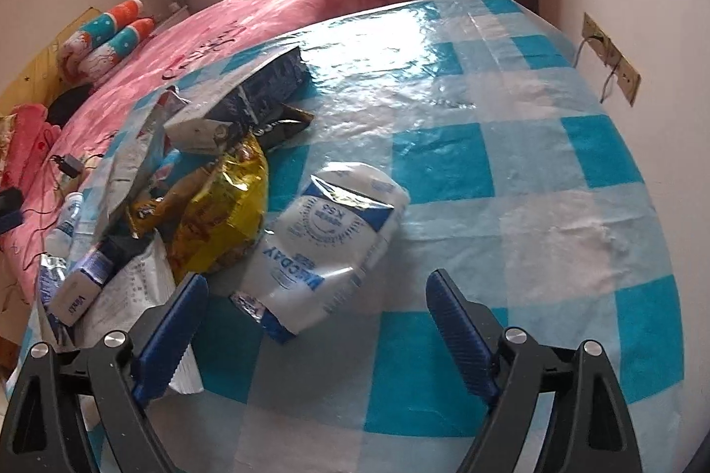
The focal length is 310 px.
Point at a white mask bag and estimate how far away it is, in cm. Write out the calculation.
Location: (337, 241)
Edge pixels: (280, 213), (361, 283)
Apparent size = √((361 - 280)² + (283 - 213)²) = 107 px
Actual size ≈ 5.0 cm
Depth = focal length · actual size / apparent size = 310 · 5.0 / 107 = 14.5 cm
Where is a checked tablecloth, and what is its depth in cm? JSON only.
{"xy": [539, 212], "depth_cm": 12.7}
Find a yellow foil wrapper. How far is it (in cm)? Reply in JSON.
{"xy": [223, 212], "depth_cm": 15.1}
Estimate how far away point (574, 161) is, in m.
0.131
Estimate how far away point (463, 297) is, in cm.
8.8
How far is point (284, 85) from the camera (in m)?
0.249
